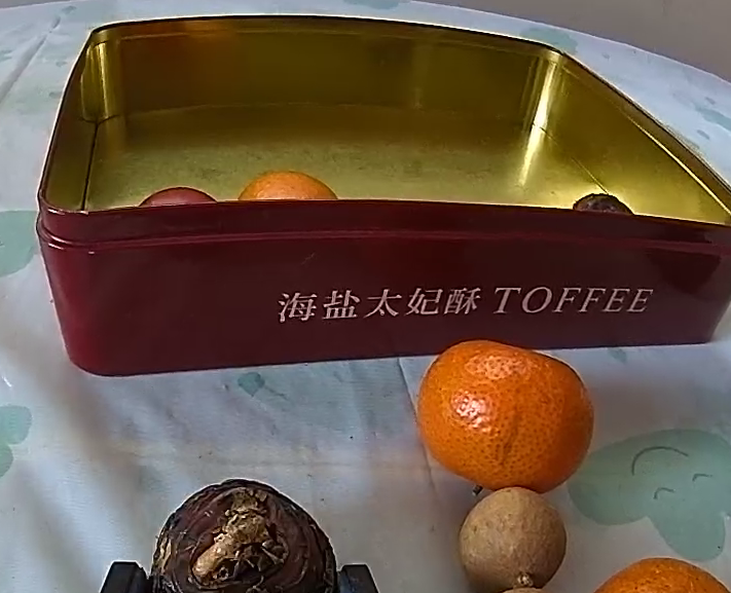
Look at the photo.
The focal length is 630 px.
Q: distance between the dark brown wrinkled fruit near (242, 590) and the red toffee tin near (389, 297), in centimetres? Close to 8.9 centimetres.
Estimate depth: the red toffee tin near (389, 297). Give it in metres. It's roughly 0.167 metres from the lens.
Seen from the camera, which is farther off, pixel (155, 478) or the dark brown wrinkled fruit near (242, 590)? Pixel (155, 478) is the more distant one.
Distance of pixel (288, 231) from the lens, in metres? It's 0.147 metres away.
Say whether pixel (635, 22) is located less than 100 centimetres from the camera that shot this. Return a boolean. True
